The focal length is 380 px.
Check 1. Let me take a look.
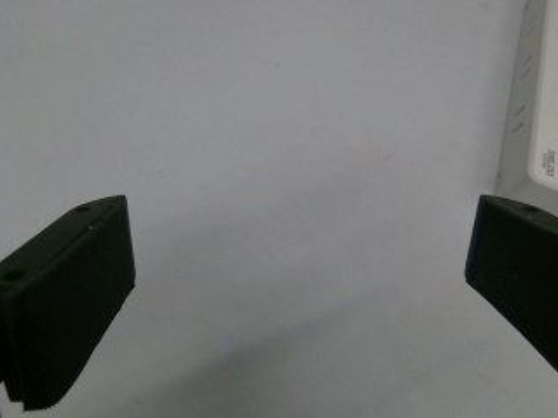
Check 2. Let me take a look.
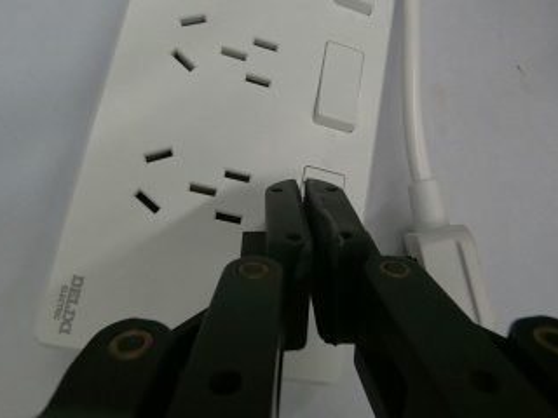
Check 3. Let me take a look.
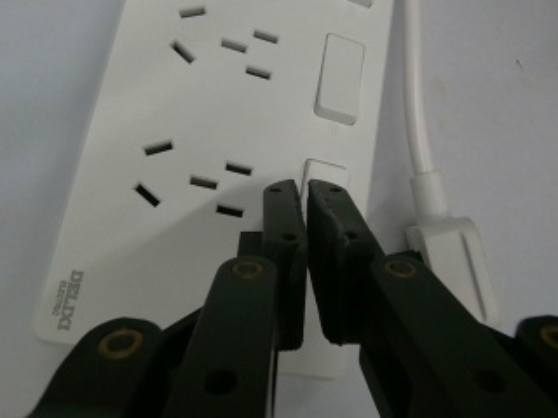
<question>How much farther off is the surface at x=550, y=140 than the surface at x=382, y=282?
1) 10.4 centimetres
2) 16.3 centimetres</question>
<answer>1</answer>
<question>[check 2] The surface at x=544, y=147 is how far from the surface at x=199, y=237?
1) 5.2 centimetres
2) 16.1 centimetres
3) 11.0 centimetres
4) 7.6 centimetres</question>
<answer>2</answer>
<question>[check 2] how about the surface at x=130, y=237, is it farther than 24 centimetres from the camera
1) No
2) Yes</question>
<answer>1</answer>
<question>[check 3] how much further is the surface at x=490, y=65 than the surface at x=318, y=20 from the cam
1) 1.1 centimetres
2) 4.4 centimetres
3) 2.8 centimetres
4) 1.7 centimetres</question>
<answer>2</answer>
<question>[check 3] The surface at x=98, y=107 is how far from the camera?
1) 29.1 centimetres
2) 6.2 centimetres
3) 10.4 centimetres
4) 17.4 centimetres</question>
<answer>3</answer>
